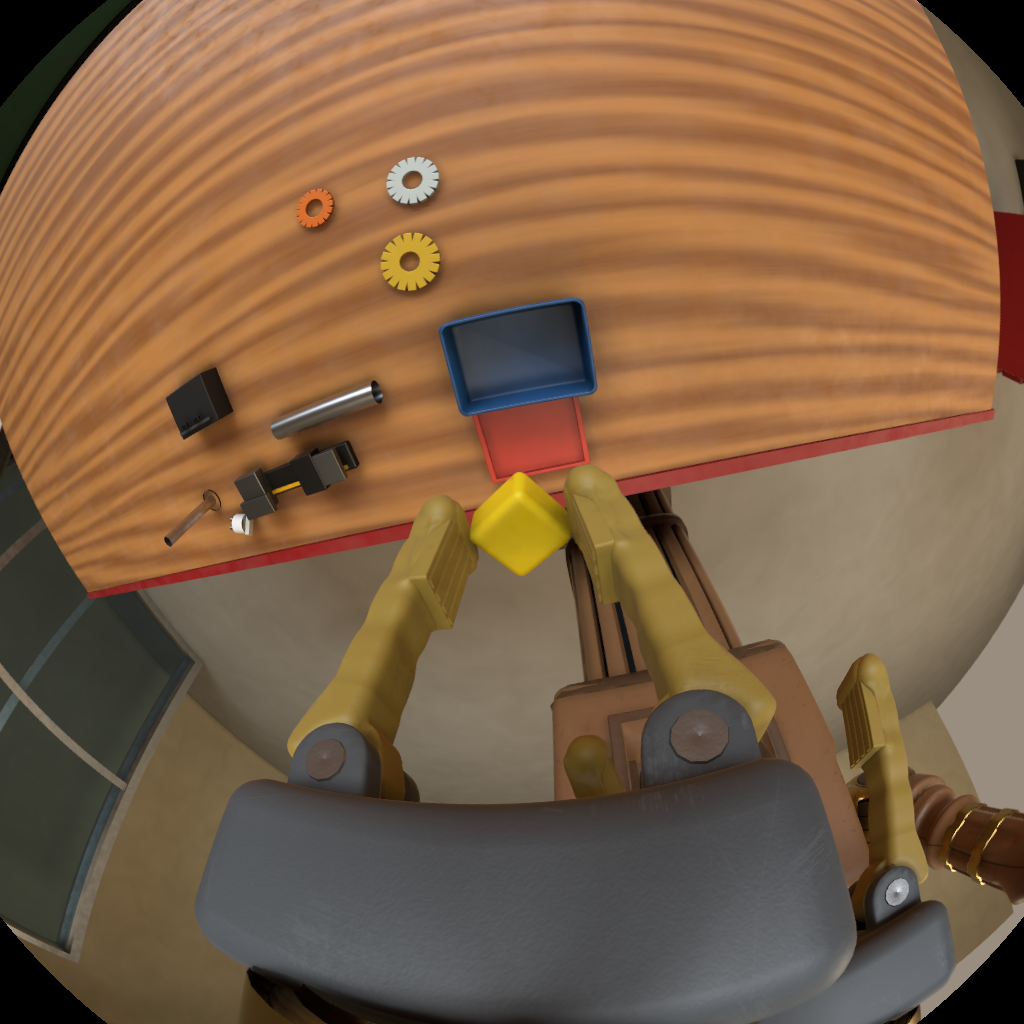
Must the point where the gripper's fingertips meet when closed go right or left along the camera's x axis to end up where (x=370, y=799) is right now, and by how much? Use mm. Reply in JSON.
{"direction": "left", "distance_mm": 22}

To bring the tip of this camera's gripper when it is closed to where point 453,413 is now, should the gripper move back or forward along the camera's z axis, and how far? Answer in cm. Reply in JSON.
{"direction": "forward", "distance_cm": 26.8}

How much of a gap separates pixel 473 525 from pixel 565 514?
32 millimetres

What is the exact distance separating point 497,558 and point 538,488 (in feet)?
0.090

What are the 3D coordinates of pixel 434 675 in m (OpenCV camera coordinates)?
(-0.421, 0.888, 1.985)

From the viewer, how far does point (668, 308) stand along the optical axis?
1.097ft

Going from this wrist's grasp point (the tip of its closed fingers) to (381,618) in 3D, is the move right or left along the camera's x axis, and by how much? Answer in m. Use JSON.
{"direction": "left", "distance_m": 0.036}

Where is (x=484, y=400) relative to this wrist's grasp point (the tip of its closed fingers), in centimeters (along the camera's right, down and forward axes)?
(-3.0, -11.5, 25.0)

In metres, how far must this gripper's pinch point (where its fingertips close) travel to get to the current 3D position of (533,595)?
1.545

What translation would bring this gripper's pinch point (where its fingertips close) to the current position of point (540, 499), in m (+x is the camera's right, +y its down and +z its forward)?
(0.007, -0.006, -0.008)

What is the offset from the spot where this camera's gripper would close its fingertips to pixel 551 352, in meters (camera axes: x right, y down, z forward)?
(0.036, -0.159, 0.227)

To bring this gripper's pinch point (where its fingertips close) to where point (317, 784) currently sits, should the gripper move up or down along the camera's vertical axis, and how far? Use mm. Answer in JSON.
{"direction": "down", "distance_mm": 46}

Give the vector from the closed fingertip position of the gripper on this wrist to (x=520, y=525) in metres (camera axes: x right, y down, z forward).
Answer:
(0.000, 0.002, -0.010)

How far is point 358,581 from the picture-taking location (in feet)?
5.385

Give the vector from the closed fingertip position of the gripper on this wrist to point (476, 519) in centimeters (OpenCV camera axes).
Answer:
(-1.4, 0.0, -0.2)

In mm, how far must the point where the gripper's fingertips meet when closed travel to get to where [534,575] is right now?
1468

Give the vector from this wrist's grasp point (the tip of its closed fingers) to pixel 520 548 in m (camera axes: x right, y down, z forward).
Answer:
(0.000, 0.010, -0.005)

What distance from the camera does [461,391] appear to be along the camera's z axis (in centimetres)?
36.3

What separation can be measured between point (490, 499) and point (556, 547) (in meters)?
0.028

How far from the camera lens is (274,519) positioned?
48.4 cm
